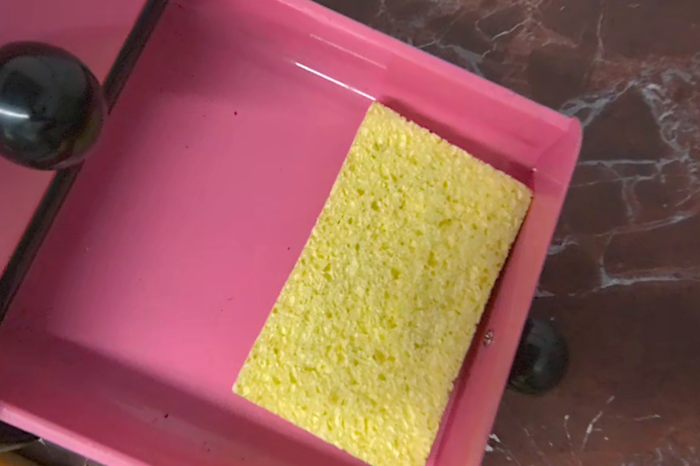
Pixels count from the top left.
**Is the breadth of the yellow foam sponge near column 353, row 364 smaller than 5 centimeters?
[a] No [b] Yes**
a

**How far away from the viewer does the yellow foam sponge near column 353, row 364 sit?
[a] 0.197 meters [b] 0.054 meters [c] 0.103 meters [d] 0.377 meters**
a

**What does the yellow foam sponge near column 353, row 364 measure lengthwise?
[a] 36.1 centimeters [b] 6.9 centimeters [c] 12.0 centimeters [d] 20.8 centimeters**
c

